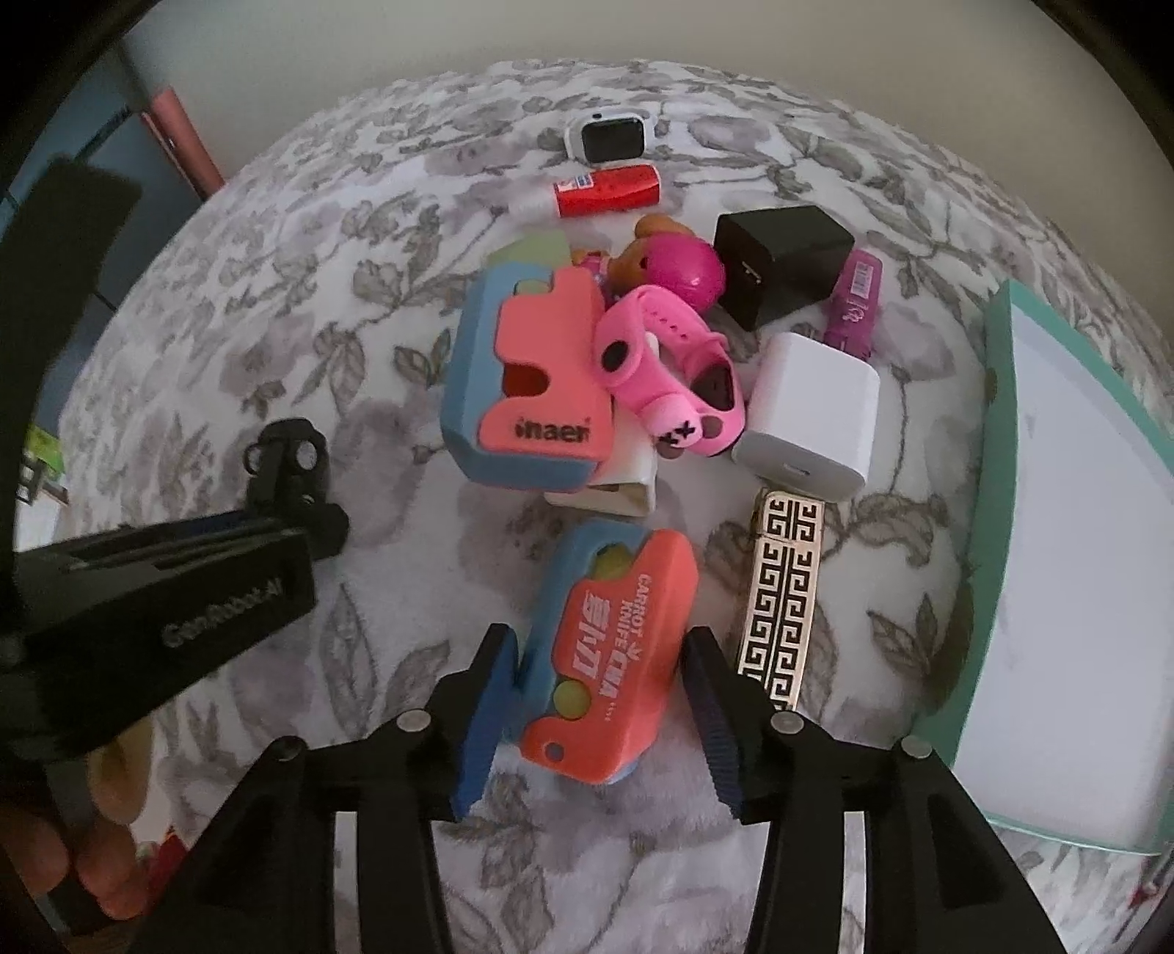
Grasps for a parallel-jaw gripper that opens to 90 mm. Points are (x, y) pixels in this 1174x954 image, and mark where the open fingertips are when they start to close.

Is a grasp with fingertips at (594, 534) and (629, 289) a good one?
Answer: Yes

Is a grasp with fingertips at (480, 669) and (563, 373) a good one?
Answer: No

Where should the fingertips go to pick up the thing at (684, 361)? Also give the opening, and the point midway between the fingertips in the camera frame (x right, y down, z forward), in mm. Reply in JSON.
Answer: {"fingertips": [[618, 533], [623, 286]], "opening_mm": 89, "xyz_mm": [8, -38, 130]}

